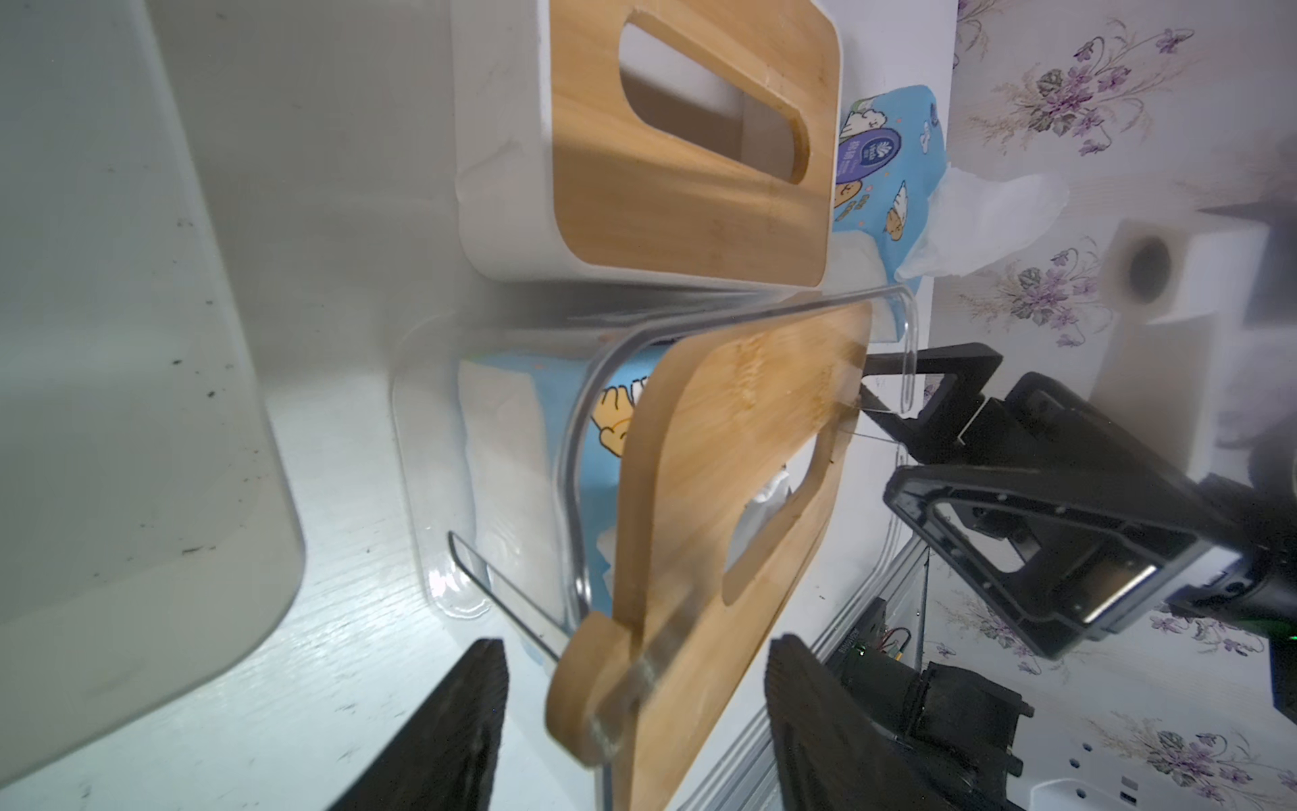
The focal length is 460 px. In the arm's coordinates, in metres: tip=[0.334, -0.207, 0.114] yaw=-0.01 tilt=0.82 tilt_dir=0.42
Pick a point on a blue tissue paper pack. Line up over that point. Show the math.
Blue tissue paper pack: pixel (889, 136)
Where the gripper would land: (445, 511)
Offset right in the image: about 0.286 m
Offset up in the image: about 0.177 m
Image right, in the arm's axes = (cos(yaw), sin(yaw)) = (cos(-0.01), sin(-0.01)) = (1.000, -0.010)
Image up, in the arm's axes = (-sin(yaw), cos(yaw)) = (0.010, 1.000)
Move = offset right * image right + offset up * image up = 0.286 * (1.000, -0.010) + 0.177 * (0.010, 1.000) = (0.288, 0.174) m
Goal = tip + move = (0.334, -0.207) + (0.288, 0.174) = (0.622, -0.033) m
Distance to move = sqrt(0.288^2 + 0.174^2) = 0.336 m
Lined up before the move (within 0.02 m)? 0.336 >= 0.02, so no
